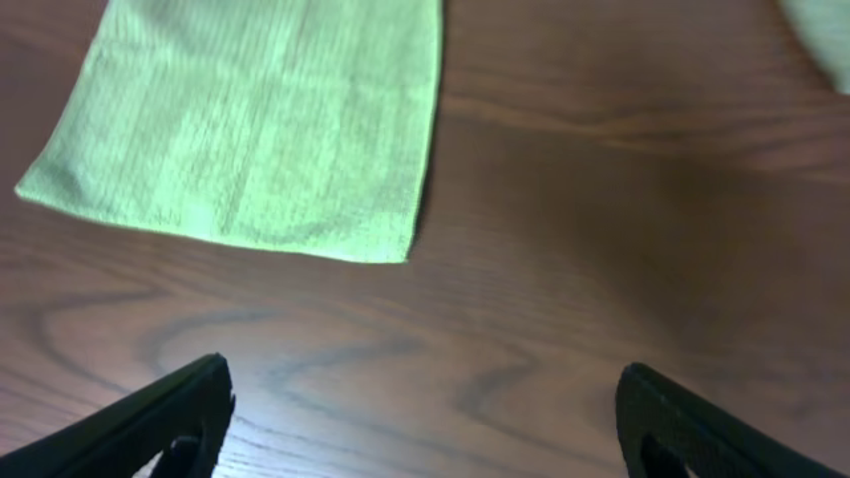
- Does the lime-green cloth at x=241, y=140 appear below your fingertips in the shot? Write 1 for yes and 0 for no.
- 0.
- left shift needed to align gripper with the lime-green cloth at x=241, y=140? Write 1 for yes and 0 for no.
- 1
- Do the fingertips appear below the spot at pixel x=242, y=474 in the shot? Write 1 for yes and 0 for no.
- 0.
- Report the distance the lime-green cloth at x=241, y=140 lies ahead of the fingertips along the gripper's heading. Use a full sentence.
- The lime-green cloth at x=241, y=140 lies ahead of the gripper tips, along the gripper axis, by 27.2 cm.
